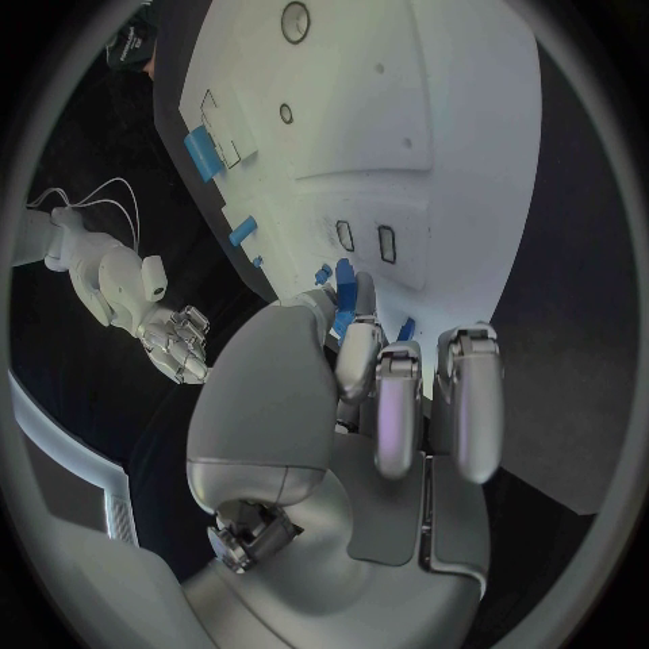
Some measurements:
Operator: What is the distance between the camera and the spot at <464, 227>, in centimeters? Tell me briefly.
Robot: The spot at <464, 227> appears at a camera distance of 7.5 centimeters.
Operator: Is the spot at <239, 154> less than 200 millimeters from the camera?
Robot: yep
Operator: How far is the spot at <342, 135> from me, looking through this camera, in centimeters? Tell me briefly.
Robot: From the viewpoint of this photo, the spot at <342, 135> is 8.1 centimeters away.
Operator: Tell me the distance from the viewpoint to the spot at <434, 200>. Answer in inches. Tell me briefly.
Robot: The camera is separated from the spot at <434, 200> by 3.1 inches.
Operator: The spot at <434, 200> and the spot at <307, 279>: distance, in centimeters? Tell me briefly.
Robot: The spot at <307, 279> lies at a distance from the spot at <434, 200> of about 18.8 centimeters.
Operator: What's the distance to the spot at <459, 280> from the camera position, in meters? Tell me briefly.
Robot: From where the picture was taken, the spot at <459, 280> is about 0.097 meters away.
